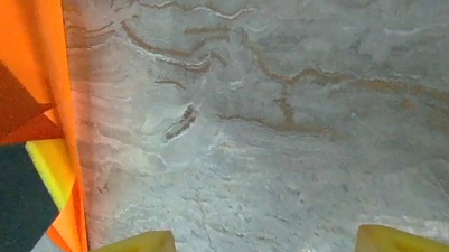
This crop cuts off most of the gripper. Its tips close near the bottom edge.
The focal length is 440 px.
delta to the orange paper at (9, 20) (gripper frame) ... Left 5.4 in, up 0.1 in, forward 6.3 in.
